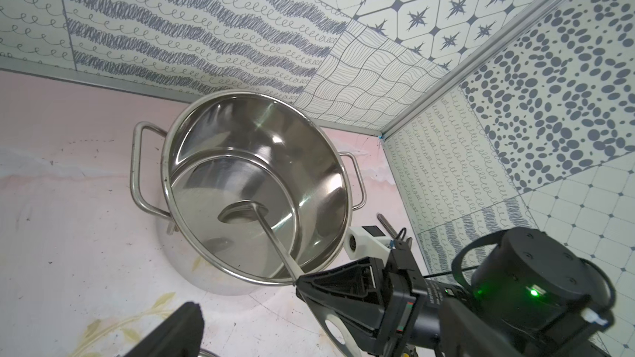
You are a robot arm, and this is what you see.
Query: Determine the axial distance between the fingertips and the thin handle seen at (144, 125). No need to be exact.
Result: Around 197 millimetres forward.
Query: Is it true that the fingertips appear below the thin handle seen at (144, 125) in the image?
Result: Yes.
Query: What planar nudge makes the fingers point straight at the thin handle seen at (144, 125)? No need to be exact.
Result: About 188 millimetres to the left and 12 millimetres up.
